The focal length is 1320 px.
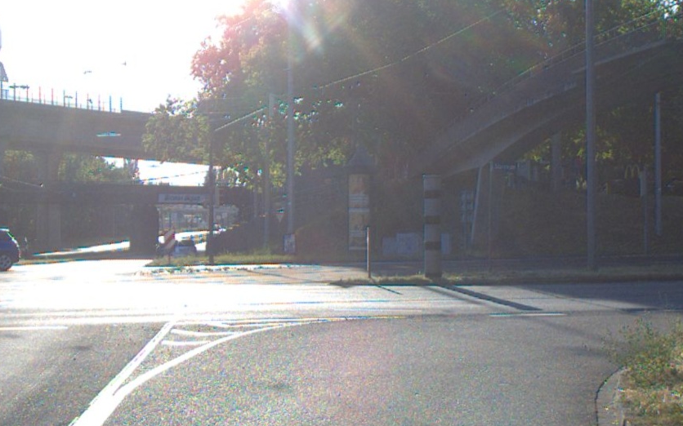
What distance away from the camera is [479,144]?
70.9 meters

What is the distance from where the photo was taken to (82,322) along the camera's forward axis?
19949 millimetres

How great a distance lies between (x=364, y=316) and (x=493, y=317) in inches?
80.5

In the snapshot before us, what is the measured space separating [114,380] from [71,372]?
3.50 feet

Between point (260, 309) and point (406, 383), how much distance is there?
10.3m

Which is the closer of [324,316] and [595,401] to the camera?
[595,401]

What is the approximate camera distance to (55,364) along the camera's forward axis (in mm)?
14127

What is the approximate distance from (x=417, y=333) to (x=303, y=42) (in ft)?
198

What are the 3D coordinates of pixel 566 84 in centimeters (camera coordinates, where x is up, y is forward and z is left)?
(477, 5179, -877)

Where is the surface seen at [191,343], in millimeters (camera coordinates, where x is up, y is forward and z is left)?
(-1575, 16662, 1901)

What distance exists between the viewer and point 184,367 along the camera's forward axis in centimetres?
1387

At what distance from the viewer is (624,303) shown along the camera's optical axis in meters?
24.7

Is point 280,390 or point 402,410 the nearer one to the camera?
point 402,410

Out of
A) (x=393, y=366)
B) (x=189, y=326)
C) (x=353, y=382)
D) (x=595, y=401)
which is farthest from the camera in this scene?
(x=189, y=326)

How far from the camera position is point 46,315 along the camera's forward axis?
2148 cm

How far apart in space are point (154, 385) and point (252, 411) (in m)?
1.89

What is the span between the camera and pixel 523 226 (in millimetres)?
74140

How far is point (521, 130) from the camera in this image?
6307 centimetres

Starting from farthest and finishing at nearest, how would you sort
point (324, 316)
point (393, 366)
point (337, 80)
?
point (337, 80) > point (324, 316) > point (393, 366)

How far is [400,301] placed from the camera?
988 inches

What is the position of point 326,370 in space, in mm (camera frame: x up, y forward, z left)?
(-1564, 13670, 161)

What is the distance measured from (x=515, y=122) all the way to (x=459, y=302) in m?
39.3
